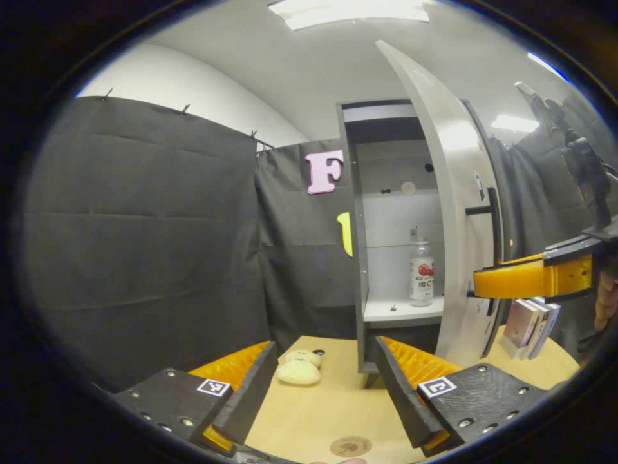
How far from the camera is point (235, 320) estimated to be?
0.993m

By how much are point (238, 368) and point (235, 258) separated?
105.6 cm

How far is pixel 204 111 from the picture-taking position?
118.6cm

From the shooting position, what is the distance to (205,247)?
94.7 centimetres

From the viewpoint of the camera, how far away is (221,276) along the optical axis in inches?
39.00

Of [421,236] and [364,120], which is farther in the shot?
[421,236]

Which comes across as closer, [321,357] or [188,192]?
[321,357]

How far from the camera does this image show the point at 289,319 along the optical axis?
1.173m

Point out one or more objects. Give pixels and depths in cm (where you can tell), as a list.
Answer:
- table [315, 412]
- cabinet [360, 258]: 47.0 cm

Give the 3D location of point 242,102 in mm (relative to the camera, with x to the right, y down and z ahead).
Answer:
(-717, -1507, 1651)

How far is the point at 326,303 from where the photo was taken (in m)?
1.103

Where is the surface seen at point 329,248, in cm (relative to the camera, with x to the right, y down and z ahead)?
(11.1, 10.2, 112.4)

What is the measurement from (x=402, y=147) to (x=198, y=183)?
98.3 centimetres

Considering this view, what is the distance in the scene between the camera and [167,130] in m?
0.772

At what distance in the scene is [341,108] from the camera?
0.474 m

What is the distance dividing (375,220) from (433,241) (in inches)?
9.19

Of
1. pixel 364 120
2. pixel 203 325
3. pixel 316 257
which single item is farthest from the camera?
pixel 316 257

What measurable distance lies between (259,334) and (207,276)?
1.669 ft
